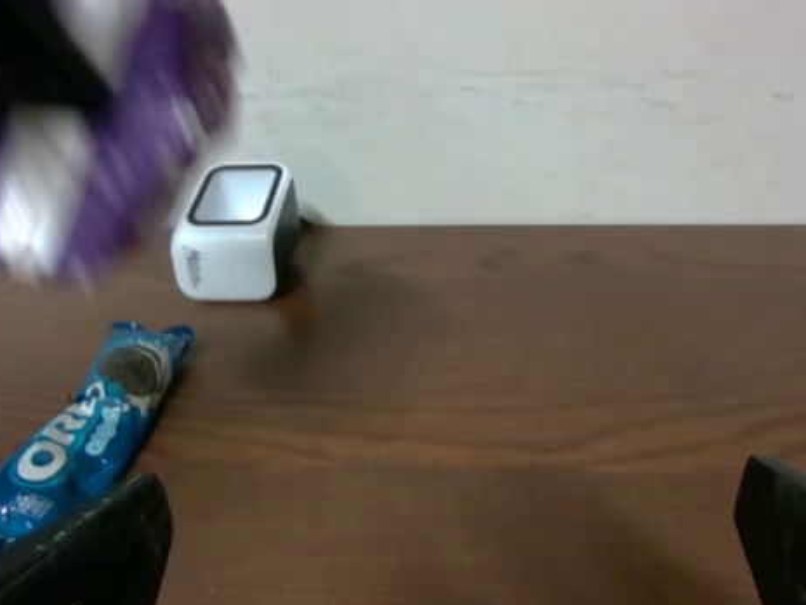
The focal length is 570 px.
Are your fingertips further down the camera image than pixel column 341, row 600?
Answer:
No
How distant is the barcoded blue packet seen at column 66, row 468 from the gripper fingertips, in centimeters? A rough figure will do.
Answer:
28 cm
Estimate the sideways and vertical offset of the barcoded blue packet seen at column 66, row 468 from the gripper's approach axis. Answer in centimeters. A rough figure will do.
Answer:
Left 20 cm and down 12 cm
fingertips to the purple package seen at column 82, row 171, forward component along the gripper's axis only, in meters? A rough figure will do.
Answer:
0.14 m
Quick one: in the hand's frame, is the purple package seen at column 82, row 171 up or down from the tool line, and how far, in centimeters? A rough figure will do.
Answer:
Up 3 cm
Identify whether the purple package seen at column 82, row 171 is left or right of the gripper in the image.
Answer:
Left
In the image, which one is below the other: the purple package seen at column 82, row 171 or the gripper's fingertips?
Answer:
The gripper's fingertips
